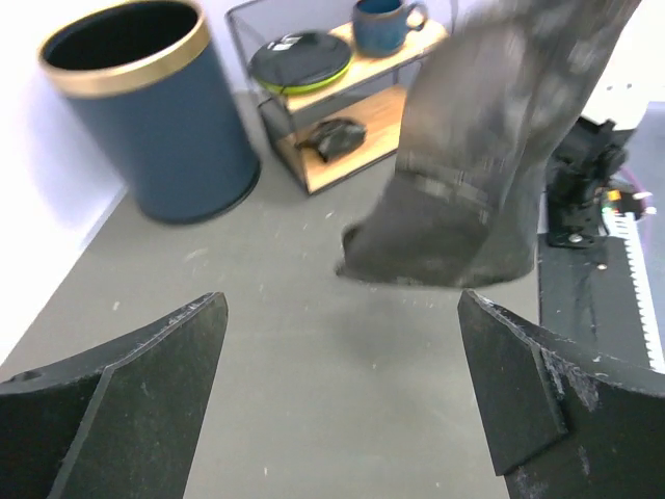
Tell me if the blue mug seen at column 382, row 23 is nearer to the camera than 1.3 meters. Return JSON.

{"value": true}

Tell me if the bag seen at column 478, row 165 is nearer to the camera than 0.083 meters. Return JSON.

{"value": false}

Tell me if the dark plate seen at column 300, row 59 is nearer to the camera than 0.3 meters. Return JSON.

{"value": false}

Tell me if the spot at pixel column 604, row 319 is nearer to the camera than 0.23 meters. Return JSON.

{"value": false}

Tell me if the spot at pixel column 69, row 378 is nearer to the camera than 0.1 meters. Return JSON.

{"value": true}

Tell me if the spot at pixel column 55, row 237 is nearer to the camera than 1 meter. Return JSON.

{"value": true}

